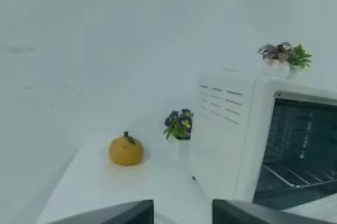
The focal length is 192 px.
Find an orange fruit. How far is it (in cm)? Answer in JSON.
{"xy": [127, 150], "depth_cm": 51.5}
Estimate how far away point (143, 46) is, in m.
0.589
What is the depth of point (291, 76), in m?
0.409
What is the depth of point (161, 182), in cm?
45.9
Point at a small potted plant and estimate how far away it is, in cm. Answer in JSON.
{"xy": [181, 124], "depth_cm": 59.8}
